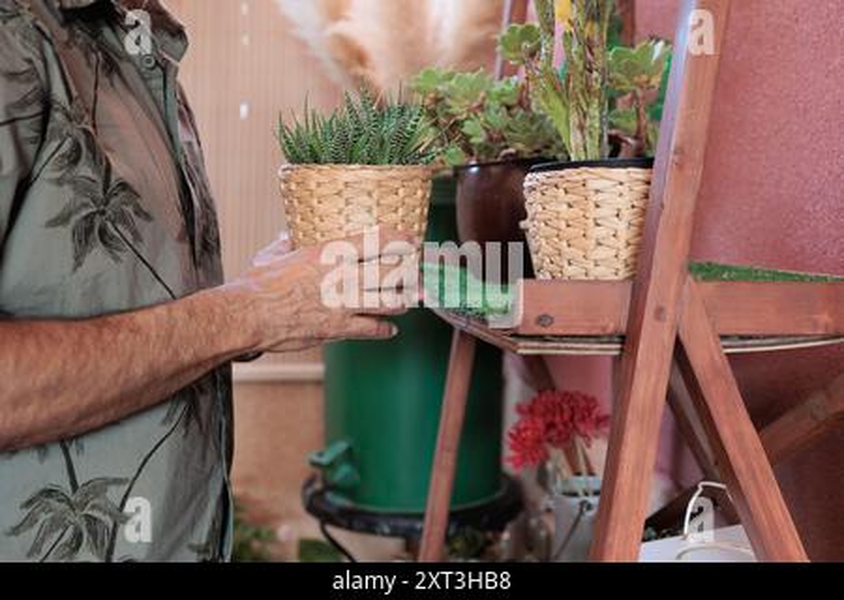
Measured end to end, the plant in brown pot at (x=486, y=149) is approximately 0.24 metres.
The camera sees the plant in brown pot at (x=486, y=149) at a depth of 1.56 metres.
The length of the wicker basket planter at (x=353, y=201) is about 0.14 metres.
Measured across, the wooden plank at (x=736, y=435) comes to 0.04 metres.
